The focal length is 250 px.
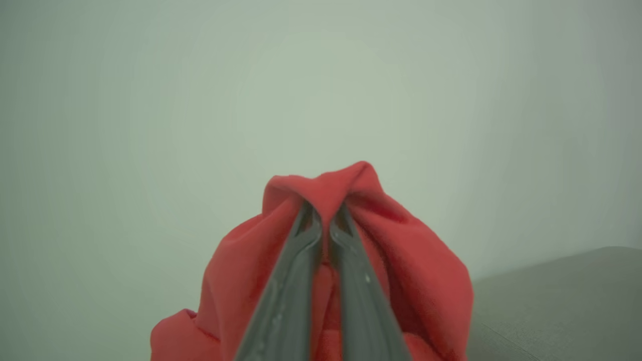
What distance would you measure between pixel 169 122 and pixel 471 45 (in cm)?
74.4

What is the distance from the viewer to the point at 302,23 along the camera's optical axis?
0.473m

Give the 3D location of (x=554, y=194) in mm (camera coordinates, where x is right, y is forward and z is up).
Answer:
(828, 831, -11)

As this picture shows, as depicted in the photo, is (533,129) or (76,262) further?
(533,129)

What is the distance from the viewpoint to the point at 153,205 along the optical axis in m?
0.436

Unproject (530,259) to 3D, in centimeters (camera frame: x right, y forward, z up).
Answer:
(74.2, 83.8, -24.8)

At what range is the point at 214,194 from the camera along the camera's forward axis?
0.471 meters

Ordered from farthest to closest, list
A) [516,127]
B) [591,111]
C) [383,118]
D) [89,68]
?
1. [591,111]
2. [516,127]
3. [383,118]
4. [89,68]

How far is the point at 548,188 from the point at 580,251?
415mm

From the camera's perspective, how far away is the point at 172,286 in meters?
0.464

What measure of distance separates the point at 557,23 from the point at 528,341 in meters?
0.941

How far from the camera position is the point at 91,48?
0.363 metres

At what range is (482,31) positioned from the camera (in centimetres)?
62.5

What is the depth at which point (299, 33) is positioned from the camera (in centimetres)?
47.6

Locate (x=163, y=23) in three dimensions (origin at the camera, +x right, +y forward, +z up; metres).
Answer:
(-0.274, 0.392, 0.287)

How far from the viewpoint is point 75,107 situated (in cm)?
37.0

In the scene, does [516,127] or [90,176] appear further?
[516,127]

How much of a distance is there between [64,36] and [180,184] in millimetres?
292

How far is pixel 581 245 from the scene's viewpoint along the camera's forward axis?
94.8cm

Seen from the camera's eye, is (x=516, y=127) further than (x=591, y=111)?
No

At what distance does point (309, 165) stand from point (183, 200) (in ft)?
0.853

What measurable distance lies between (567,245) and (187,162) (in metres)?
1.332

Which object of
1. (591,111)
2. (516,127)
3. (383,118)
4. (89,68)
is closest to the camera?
(89,68)
